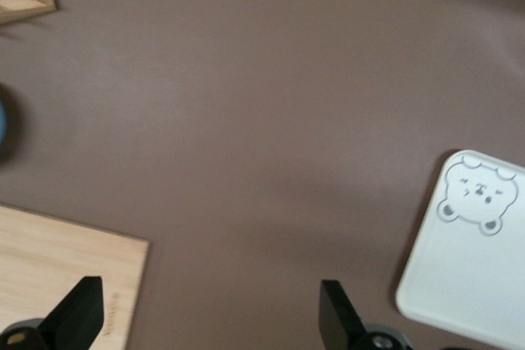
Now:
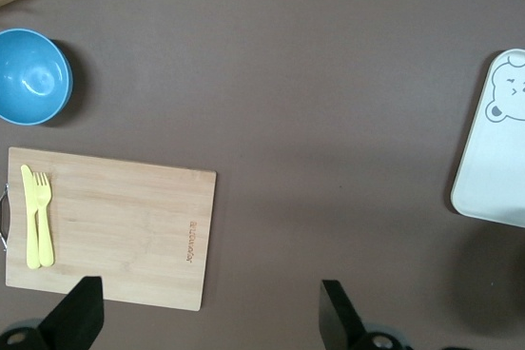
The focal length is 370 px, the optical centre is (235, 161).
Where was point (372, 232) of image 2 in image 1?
[310, 324]
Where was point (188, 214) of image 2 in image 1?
[112, 284]
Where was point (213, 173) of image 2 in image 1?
[145, 242]
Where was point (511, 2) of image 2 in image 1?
[467, 103]
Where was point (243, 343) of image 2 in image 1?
out of view
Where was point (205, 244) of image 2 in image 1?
[127, 319]
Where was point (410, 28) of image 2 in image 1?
[366, 115]
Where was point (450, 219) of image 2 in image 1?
[393, 318]
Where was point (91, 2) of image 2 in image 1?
[38, 48]
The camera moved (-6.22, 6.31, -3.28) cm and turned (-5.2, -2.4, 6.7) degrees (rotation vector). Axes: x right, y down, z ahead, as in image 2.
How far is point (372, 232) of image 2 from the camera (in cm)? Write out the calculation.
Same point in image 1: (310, 324)
Lens distortion: small
Corrected for the turn = (310, 324) rotated by (5.2, 2.4, -6.7) degrees = (340, 276)
Shift in y = 276 − 232 = 44 px
Pixels from centre = 276 − 161 = 115 px
Depth = (focal length × move down − pixels from centre × move ahead) / shift = (370 × 6.31 − 115 × (-3.28)) / 44 = (2334.7 − (-377.2)) / 44 = 2711.9 / 44 = 61.6 cm
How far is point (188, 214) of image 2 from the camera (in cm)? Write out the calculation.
Same point in image 1: (112, 284)
Lens distortion: small
Corrected for the turn = (112, 284) rotated by (5.2, 2.4, -6.7) degrees = (145, 259)
Shift in y = 259 − 214 = 45 px
Pixels from centre = 259 − 161 = 98 px
Depth = (focal length × move down − pixels from centre × move ahead) / shift = (370 × 6.31 − 98 × (-3.28)) / 45 = (2334.7 − (-321.44)) / 45 = 2656.14 / 45 = 59.0 cm
